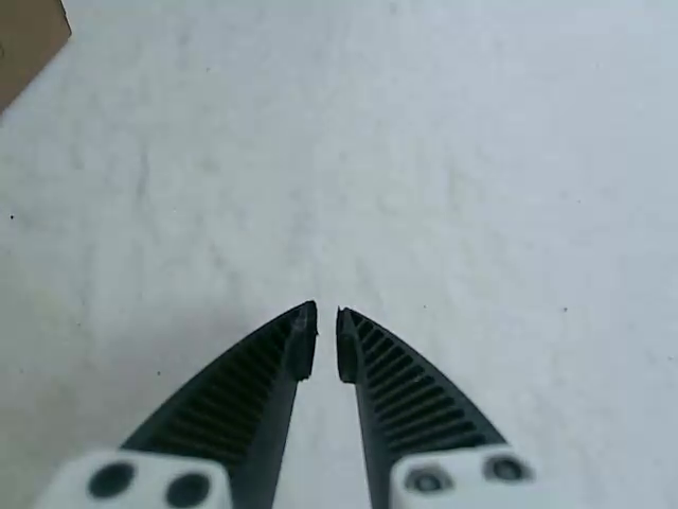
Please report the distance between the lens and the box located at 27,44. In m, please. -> 0.210 metres, roughly.
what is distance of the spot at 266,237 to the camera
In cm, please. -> It's about 20.5 centimetres away.
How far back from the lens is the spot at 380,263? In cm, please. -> It's about 20.8 centimetres away.
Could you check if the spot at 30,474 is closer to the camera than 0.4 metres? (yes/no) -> yes
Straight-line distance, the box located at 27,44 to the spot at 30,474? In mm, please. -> Around 178 millimetres.
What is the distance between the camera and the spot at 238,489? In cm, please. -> I'd estimate 7.8 centimetres.
